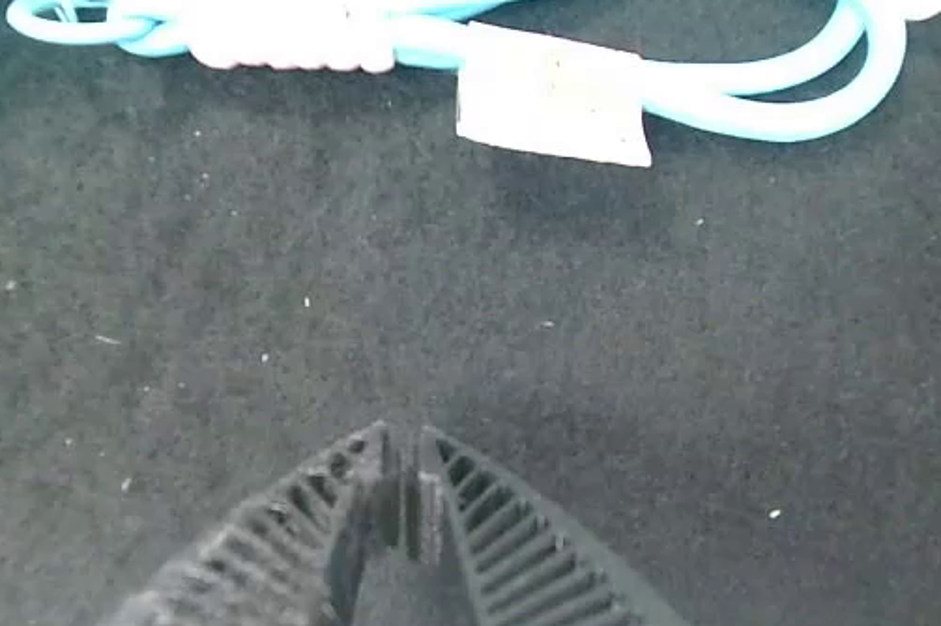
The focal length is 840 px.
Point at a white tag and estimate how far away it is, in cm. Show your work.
Location: (547, 94)
Edge pixels: (459, 79), (641, 113)
Size in the image = sqrt((641 - 459)**2 + (113 - 79)**2) = 185 px
Physical size ~ 3.5 cm
Depth = focal length * physical size / size in the image = 840 * 3.5 / 185 = 15.9 cm
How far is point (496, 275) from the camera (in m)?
0.16
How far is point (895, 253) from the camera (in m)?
0.16
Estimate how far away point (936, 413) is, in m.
0.16
